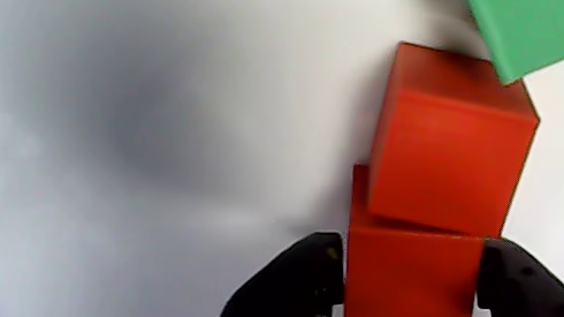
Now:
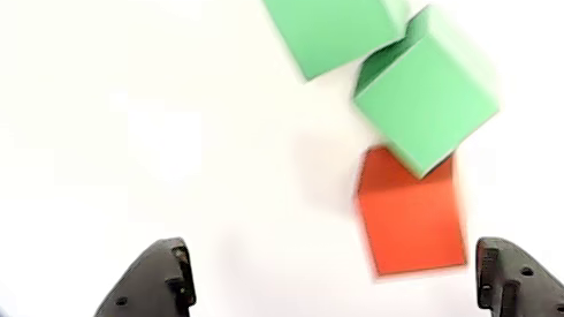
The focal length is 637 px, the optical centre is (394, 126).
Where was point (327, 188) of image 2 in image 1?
[315, 89]
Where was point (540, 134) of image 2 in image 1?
out of view
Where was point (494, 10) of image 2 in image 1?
out of view
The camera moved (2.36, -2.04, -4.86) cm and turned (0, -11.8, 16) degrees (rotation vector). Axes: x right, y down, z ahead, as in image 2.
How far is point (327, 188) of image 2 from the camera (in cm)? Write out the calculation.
In image 1: (315, 89)
Lens distortion: small
Without the rotation = (315, 89) rotated by (0, 11.8, -16) degrees = (438, 94)
Disparity in x = 438 - 327 = 111 px
Pixels from centre = 438 - 394 = 44 px
Depth = (focal length * move right - pixels from centre * move ahead) / disparity = (637 * 2.36 - 44 * (-4.86)) / 111 = (1503.32 - (-213.84)) / 111 = 1717.16 / 111 = 15.5 cm
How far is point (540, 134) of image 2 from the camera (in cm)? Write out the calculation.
In image 1: out of view, so can't triangulate
Estimated depth: about 14.4 cm
